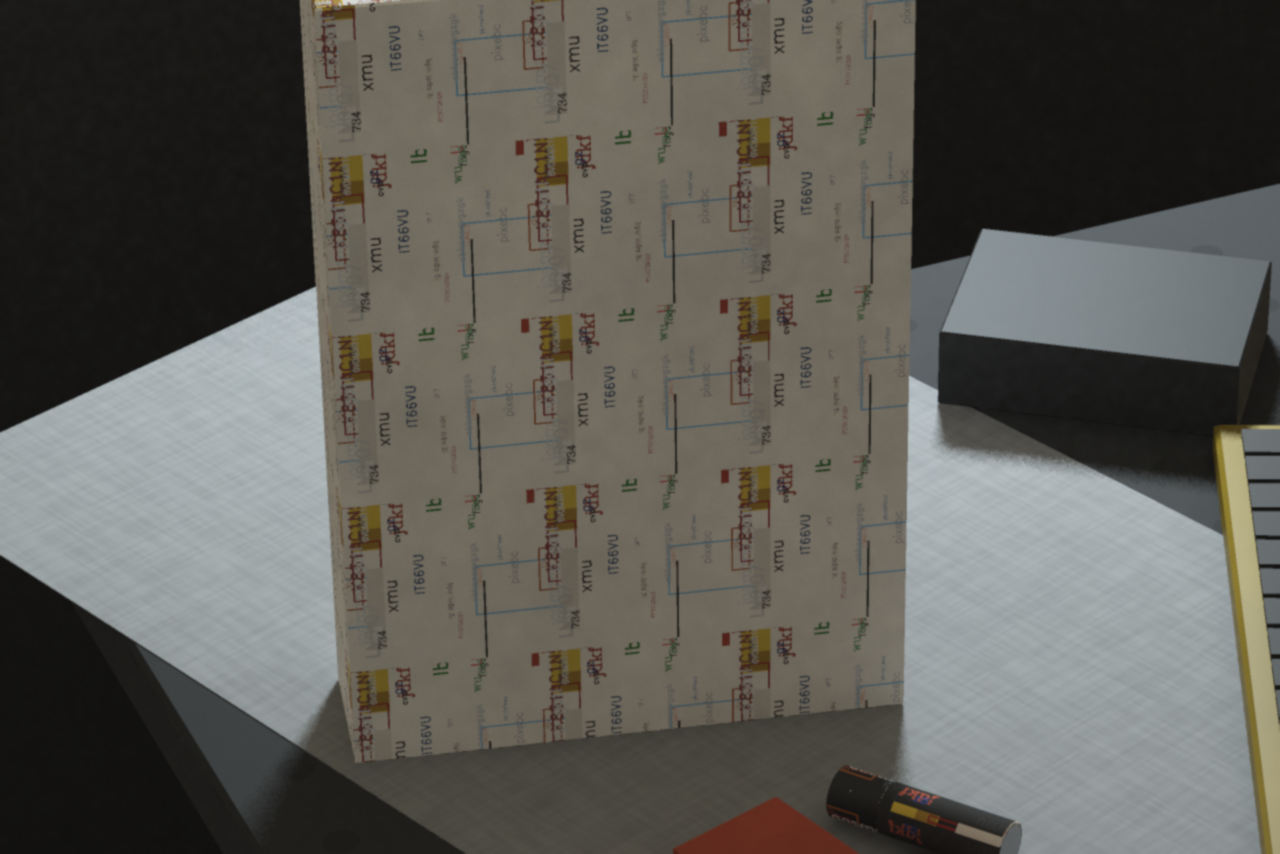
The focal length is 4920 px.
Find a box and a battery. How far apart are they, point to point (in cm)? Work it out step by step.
Box: pixel (1104, 332), depth ≈ 187.1 cm
Battery: pixel (918, 816), depth ≈ 163.8 cm
Gap in the image plane ≈ 18.6 cm
Depth gap = 187.1 − 163.8 = 23.3 cm
Distance = √(gap in the image plane² + depth gap²) = √(18.6² + 23.3²) = 29.8 cm
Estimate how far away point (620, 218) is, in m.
1.599
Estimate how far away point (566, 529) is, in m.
1.658
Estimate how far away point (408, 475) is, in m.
1.636
